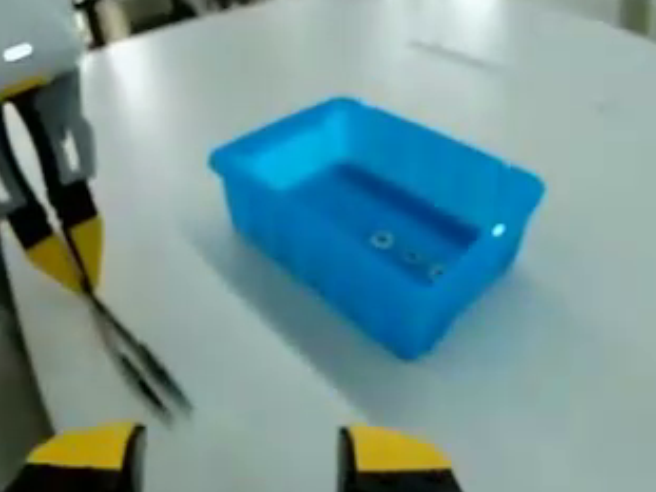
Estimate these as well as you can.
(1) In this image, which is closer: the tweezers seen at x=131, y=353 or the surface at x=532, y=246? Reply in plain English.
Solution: Between the tweezers seen at x=131, y=353 and the surface at x=532, y=246, the one that comes first in depth is the tweezers seen at x=131, y=353.
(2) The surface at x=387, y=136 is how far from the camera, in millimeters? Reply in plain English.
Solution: From the viewpoint of this photo, the surface at x=387, y=136 is 302 millimeters away.
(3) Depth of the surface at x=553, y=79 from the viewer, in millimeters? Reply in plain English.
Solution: The distance between the lens and the surface at x=553, y=79 is 499 millimeters.
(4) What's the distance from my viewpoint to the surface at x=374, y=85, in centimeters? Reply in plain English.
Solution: From the viewpoint of this photo, the surface at x=374, y=85 is 47.2 centimeters away.
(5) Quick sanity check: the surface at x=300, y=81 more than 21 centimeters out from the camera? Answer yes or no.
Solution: yes
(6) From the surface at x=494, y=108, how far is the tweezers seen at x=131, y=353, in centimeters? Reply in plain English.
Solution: The 3D distance between the surface at x=494, y=108 and the tweezers seen at x=131, y=353 comes to 39.9 centimeters.
